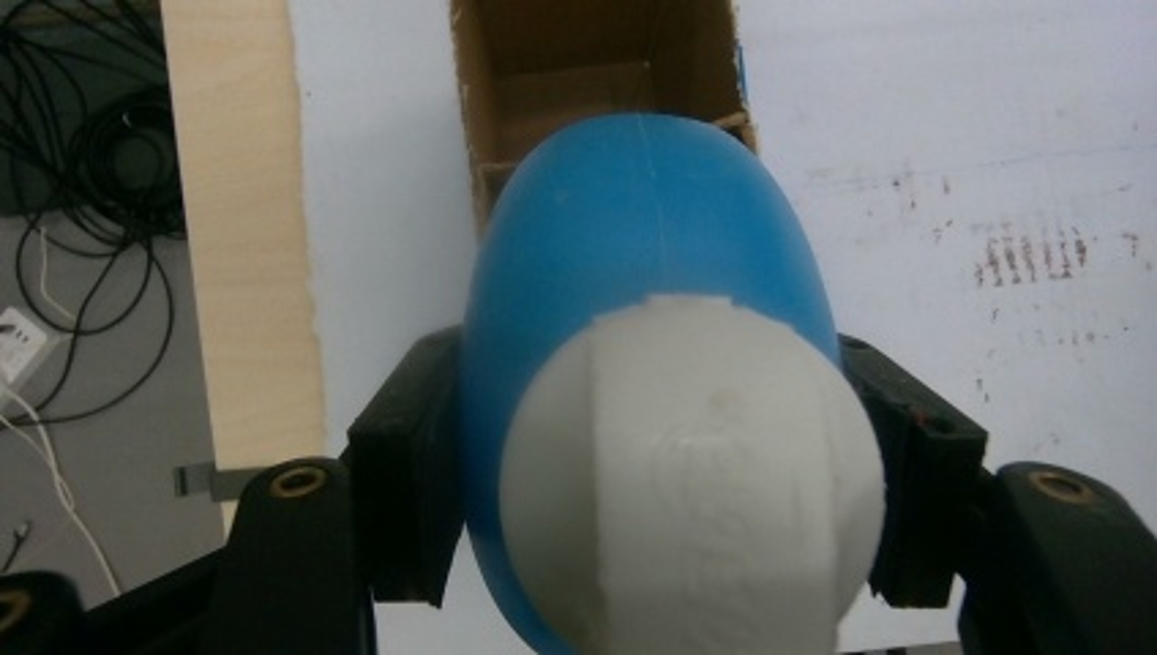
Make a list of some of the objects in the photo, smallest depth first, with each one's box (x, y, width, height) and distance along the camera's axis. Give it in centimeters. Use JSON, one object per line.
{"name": "cardboard box", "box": [450, 0, 306, 232], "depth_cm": 35.4}
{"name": "black cable", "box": [0, 0, 186, 426], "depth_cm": 99.5}
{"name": "white power strip", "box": [0, 306, 60, 84], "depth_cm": 103.9}

